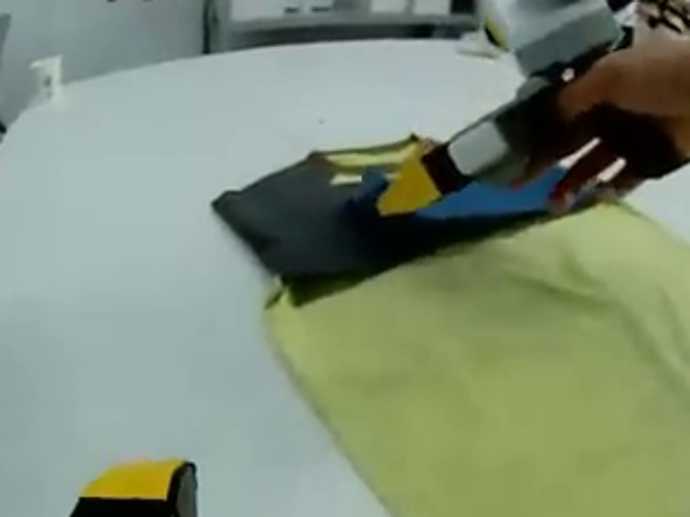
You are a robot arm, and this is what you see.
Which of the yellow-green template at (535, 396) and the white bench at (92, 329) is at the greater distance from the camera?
The white bench
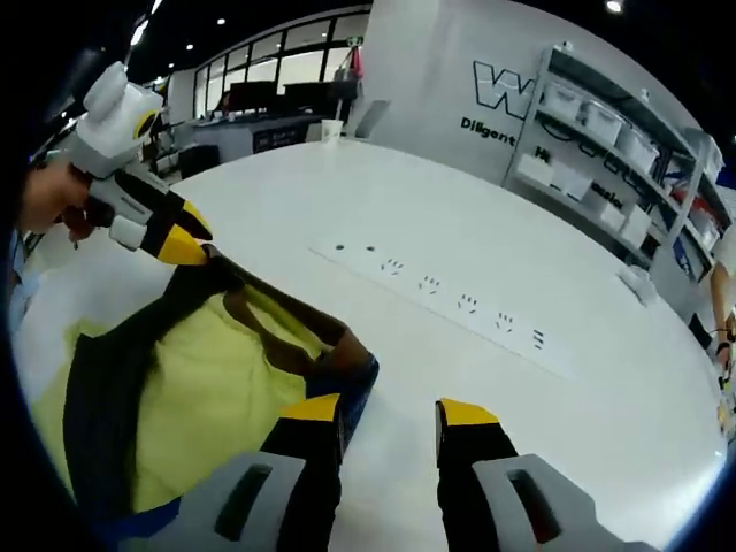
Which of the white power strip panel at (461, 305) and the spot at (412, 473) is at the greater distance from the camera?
The white power strip panel at (461, 305)
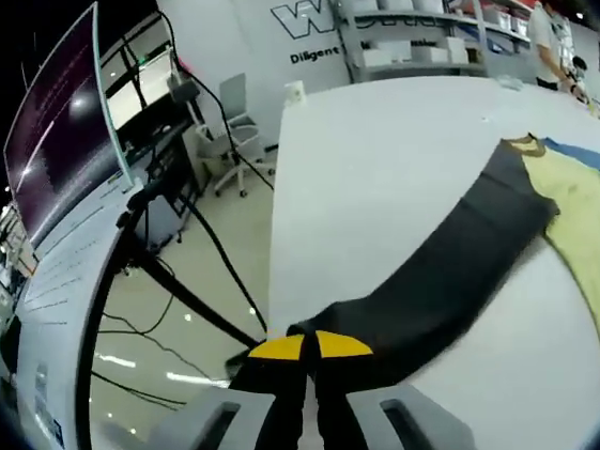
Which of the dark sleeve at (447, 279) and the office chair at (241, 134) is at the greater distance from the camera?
The office chair
